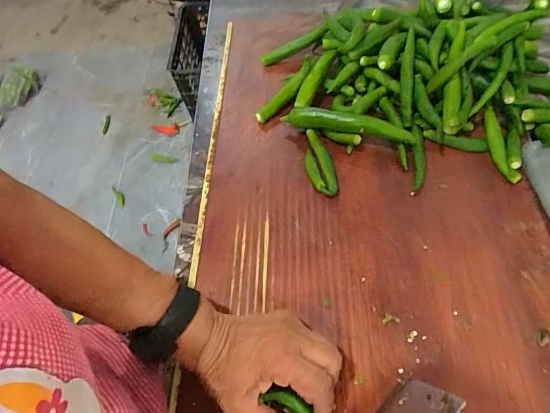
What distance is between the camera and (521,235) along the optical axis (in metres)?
0.386

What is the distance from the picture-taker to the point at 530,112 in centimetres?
44.2

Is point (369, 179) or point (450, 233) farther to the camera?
point (369, 179)

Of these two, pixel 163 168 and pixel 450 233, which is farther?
pixel 163 168

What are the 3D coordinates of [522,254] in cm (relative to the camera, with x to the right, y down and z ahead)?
(25.7, 4.9, 37.3)

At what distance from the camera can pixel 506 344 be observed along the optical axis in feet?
1.071

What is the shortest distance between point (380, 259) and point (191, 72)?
4.220 feet

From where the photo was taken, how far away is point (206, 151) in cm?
53.0

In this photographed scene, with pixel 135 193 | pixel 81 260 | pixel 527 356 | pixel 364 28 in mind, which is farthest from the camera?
pixel 135 193

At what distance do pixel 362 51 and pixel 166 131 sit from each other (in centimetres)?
126.0

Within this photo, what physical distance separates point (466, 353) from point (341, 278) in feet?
0.435

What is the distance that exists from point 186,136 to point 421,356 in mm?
1409

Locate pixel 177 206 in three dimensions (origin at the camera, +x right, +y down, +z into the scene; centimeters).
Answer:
(-34.1, 0.1, 137.4)

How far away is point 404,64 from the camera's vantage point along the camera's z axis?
0.504 metres

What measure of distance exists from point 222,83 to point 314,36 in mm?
158

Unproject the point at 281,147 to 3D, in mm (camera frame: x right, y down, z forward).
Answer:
(10, -79, 506)

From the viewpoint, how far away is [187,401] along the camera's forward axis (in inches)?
13.34

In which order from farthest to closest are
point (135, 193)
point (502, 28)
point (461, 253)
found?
point (135, 193) → point (502, 28) → point (461, 253)

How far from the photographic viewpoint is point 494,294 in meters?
0.354

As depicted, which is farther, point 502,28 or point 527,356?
point 502,28

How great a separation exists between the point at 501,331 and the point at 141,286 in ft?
1.039

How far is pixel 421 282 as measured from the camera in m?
0.373

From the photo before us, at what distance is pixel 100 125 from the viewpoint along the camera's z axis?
71.63 inches
